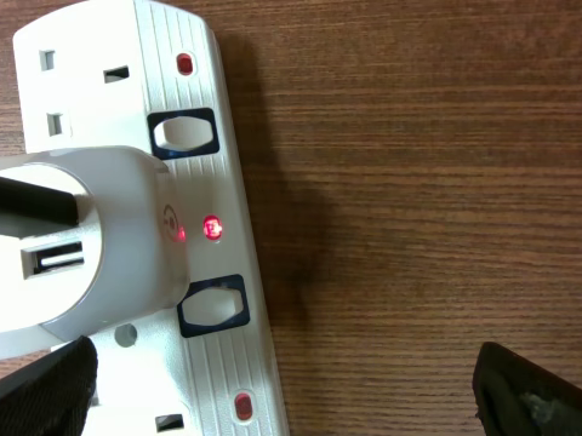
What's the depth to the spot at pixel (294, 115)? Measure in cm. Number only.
14.1
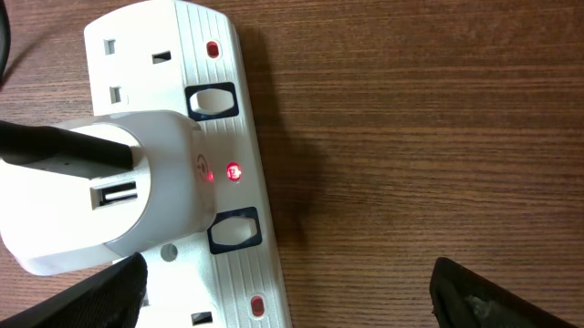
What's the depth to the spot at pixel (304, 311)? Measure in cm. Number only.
13.2
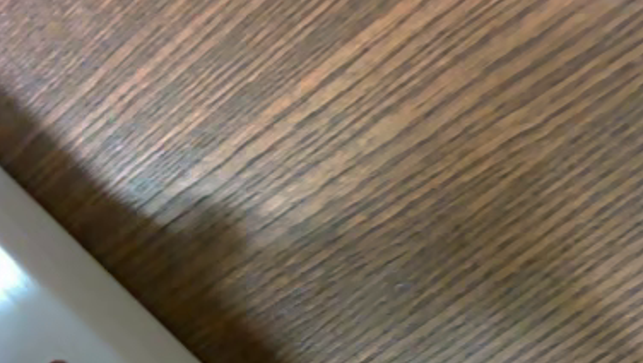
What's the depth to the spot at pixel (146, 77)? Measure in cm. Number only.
11.8
